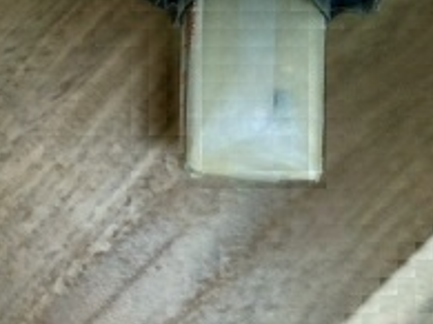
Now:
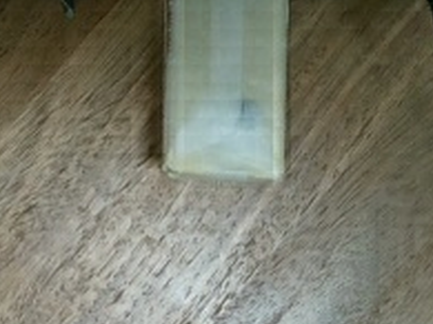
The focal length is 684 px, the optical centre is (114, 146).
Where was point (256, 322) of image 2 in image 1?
[148, 248]
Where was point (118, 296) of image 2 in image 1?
[27, 215]
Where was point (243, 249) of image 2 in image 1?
[142, 182]
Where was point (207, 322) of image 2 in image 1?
[105, 245]
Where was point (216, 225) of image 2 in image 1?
[121, 158]
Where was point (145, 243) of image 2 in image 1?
[55, 169]
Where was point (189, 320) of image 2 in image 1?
[89, 241]
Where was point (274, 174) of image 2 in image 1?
moved
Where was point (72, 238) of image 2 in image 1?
out of view
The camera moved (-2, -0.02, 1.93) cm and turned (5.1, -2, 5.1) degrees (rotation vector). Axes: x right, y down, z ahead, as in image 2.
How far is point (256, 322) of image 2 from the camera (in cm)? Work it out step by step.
Same point in image 1: (148, 248)
Lens distortion: small
With the camera's turn undone = (148, 248) rotated by (-5.1, 2, -5.1) degrees = (185, 307)
Parallax in x = 185 - 256 = -71 px
Pixels from centre = 185 - 114 = 71 px
Depth = (focal length * move right - pixels from centre * move ahead) / parallax = (684 * (-2) - 71 * 1.93) / (-71) = (-1368 - 137.03) / (-71) = -1505.03 / (-71) = 21.2 cm
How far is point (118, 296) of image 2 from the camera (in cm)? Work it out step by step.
Same point in image 1: (27, 215)
Lens distortion: small
With the camera's turn undone = (27, 215) rotated by (-5.1, 2, -5.1) degrees = (59, 283)
Parallax in x = 59 - 118 = -59 px
Pixels from centre = 59 - 114 = -55 px
Depth = (focal length * move right - pixels from centre * move ahead) / parallax = (684 * (-2) - (-55) * 1.93) / (-59) = (-1368 - (-106.15)) / (-59) = -1261.85 / (-59) = 21.4 cm
